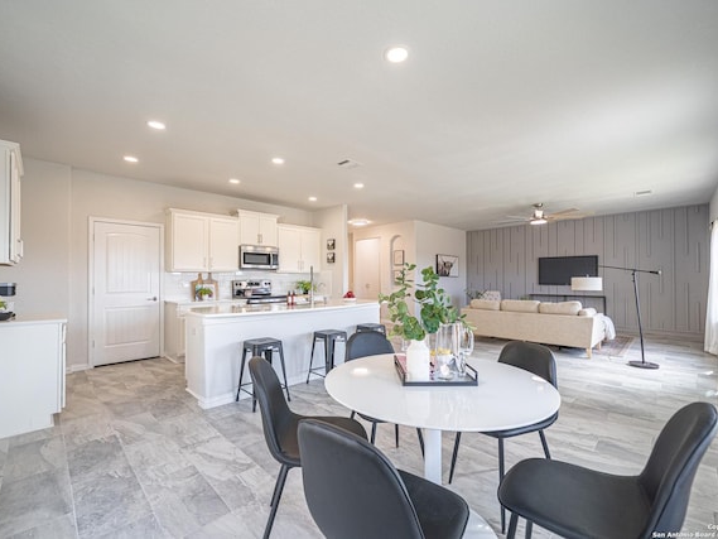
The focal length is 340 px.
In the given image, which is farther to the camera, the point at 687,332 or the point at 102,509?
the point at 687,332

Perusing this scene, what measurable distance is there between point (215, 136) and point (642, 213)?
8.79 m

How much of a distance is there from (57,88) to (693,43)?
4364 millimetres

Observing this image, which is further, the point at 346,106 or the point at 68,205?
the point at 68,205

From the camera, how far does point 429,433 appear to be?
1619 mm

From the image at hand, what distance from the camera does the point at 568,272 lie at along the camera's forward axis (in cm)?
853

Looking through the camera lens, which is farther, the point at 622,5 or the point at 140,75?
the point at 140,75

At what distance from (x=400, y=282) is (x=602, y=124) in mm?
2804

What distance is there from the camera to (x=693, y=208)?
23.1 feet

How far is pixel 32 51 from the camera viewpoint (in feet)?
7.08

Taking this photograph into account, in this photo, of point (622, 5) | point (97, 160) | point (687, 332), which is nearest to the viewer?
point (622, 5)

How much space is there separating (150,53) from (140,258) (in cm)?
361

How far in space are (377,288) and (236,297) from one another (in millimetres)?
4077

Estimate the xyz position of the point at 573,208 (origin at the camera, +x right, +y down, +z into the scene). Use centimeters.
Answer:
(448, -126, 718)

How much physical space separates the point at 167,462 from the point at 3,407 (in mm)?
1553

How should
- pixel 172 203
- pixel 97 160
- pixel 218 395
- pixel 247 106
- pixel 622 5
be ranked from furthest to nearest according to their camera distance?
1. pixel 172 203
2. pixel 97 160
3. pixel 218 395
4. pixel 247 106
5. pixel 622 5

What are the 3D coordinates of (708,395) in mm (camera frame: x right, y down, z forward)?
(3711, 1340, 3659)

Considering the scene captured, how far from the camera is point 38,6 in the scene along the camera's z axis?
181 cm

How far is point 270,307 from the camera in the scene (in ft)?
13.9

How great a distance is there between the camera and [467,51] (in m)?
2.16

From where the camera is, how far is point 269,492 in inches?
79.8

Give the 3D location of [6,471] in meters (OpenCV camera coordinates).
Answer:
(-2.29, 1.31, 2.21)

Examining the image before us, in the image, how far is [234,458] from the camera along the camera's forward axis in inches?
93.9
